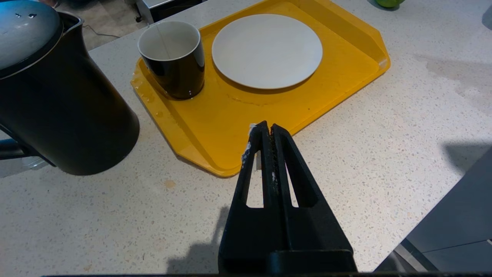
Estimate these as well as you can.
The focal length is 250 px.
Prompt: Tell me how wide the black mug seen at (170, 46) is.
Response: roughly 0.081m

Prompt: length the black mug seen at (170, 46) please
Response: roughly 0.120m

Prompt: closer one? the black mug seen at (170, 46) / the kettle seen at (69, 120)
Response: the kettle

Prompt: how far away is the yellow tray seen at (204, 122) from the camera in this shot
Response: roughly 0.400m

